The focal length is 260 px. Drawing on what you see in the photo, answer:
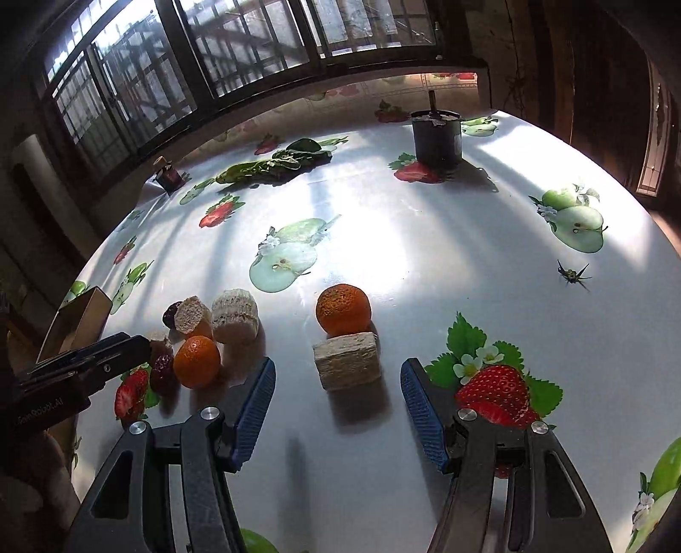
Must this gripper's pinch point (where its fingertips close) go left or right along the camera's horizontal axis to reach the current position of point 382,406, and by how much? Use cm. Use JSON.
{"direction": "right", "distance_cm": 2.2}

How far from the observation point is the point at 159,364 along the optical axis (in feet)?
0.502

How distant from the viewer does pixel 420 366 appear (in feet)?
0.343

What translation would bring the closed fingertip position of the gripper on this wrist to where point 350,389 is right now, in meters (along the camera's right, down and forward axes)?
(0.007, 0.014, 0.003)

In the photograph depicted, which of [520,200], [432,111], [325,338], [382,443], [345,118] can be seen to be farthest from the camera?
[345,118]

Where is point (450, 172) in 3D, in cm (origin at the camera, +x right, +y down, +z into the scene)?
(12.5, -13.3, 24.5)

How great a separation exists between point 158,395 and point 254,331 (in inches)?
4.03

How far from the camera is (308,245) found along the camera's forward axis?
0.218 metres

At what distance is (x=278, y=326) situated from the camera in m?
0.172

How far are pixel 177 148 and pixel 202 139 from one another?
0.172 metres

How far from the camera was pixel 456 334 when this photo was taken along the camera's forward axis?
0.135 meters

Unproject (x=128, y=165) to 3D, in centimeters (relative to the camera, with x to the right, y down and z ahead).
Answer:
(-136.5, -84.6, 115.1)

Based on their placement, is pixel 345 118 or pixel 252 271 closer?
pixel 252 271

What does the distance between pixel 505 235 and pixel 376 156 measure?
210 millimetres

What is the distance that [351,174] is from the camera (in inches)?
11.40

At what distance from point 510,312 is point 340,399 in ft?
0.367

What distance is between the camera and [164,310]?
0.219 m

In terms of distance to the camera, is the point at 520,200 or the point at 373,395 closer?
the point at 373,395

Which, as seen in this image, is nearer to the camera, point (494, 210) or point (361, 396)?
point (361, 396)

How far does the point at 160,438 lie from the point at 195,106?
1.594 metres

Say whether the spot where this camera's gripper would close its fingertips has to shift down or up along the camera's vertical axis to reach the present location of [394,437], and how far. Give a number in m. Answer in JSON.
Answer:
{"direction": "down", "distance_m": 0.032}

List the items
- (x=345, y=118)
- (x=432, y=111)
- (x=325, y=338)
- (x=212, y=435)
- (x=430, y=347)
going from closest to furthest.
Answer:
1. (x=212, y=435)
2. (x=430, y=347)
3. (x=325, y=338)
4. (x=432, y=111)
5. (x=345, y=118)

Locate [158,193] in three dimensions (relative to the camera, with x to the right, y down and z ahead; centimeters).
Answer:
(-48.9, -27.6, 55.6)

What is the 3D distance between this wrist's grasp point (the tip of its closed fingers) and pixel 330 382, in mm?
11

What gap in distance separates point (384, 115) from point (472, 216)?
367mm

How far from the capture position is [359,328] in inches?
5.50

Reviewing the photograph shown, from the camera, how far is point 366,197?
0.246 meters
